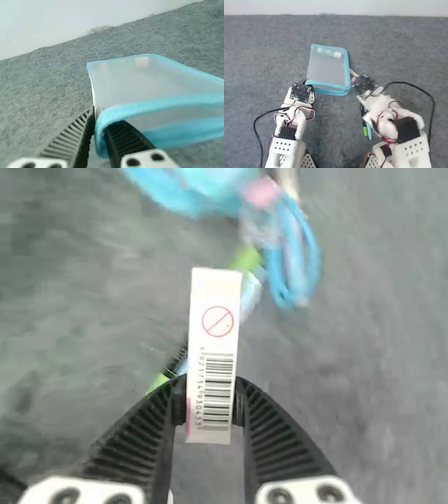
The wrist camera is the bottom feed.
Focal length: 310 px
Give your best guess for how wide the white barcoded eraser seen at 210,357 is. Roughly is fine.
Maybe 2 centimetres.

